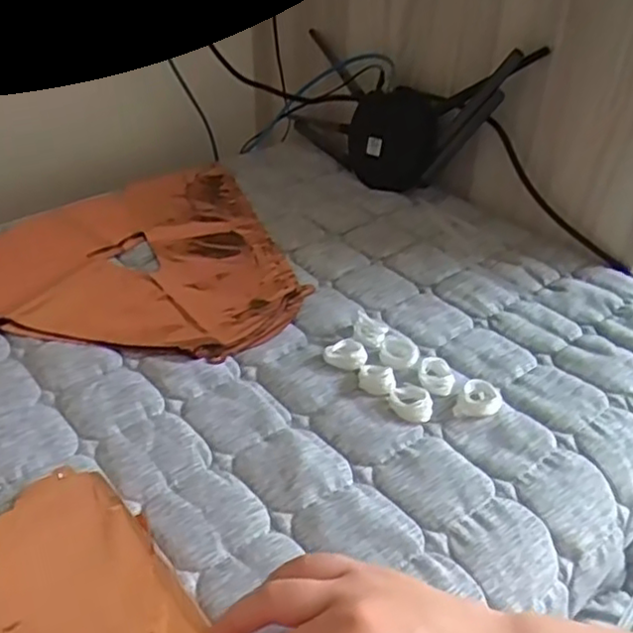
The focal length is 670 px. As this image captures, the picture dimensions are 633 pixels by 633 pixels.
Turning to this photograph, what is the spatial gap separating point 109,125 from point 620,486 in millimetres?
716

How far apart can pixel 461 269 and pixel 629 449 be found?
0.230 metres

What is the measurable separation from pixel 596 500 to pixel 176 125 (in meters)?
0.670

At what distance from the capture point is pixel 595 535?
1.402 ft

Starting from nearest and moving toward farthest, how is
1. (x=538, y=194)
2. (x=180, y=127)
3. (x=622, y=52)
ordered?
(x=622, y=52), (x=538, y=194), (x=180, y=127)

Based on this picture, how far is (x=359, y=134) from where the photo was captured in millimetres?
768

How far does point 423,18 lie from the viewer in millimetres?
718

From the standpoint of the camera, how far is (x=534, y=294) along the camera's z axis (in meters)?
0.604

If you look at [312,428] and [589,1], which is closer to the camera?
[312,428]

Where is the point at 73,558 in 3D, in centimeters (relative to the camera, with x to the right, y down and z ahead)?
(-13.4, 13.3, 37.1)

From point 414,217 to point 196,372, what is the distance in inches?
12.17

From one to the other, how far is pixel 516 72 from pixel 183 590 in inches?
21.56

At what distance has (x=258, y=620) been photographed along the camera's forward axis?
323mm

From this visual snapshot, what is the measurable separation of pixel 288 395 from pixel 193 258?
20.5 centimetres

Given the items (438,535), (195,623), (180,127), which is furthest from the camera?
(180,127)

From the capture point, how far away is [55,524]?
15.15 inches

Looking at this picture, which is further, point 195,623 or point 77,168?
point 77,168

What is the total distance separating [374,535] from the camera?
0.393 meters

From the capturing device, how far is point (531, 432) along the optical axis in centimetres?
46.3

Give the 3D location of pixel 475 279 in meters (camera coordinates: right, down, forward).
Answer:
(0.146, -0.034, 0.615)

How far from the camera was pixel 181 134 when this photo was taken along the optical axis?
870 millimetres

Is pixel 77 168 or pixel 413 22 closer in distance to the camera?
pixel 413 22

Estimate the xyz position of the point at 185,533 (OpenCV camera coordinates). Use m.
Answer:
(-0.078, 0.128, 0.397)
